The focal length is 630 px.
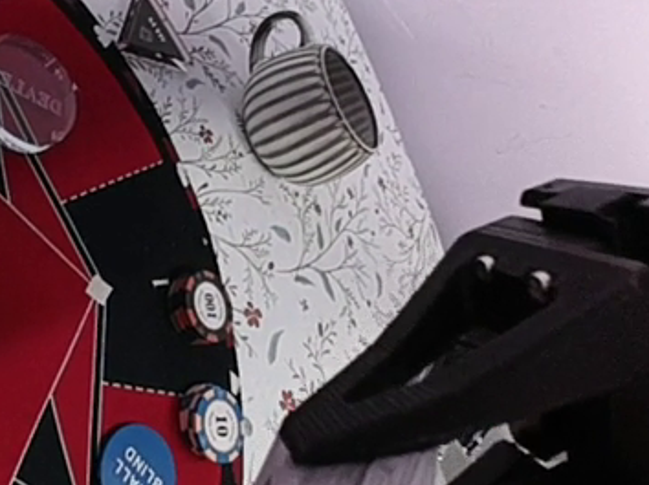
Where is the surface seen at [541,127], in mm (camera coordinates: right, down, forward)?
(290, -153, 793)

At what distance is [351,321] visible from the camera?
1.685 ft

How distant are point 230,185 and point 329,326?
0.139 meters

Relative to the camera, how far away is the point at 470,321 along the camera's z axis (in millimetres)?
153

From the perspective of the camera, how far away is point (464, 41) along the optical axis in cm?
80.1

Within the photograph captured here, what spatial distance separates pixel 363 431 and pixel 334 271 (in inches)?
15.77

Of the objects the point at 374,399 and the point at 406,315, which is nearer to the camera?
the point at 374,399

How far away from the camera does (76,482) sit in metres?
0.234

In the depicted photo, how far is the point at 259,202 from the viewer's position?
43.8 centimetres

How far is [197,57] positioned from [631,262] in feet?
1.207

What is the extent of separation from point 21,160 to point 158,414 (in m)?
0.139

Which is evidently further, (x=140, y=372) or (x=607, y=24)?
(x=607, y=24)

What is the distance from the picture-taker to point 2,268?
0.234 metres

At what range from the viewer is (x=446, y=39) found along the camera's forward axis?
80.8 centimetres

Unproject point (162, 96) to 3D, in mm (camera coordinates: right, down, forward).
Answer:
(-99, -92, 373)

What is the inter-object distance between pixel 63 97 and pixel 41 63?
0.83 inches

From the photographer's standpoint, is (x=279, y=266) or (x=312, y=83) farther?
(x=279, y=266)

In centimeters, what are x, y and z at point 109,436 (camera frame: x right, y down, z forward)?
(-9.5, 8.7, 25.7)

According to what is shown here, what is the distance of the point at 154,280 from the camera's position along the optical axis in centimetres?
31.7

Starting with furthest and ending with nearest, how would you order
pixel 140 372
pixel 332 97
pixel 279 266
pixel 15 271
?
1. pixel 279 266
2. pixel 332 97
3. pixel 140 372
4. pixel 15 271

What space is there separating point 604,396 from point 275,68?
1.136 feet

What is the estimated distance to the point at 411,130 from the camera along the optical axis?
2.820ft

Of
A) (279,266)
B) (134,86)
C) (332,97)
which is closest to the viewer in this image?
(134,86)
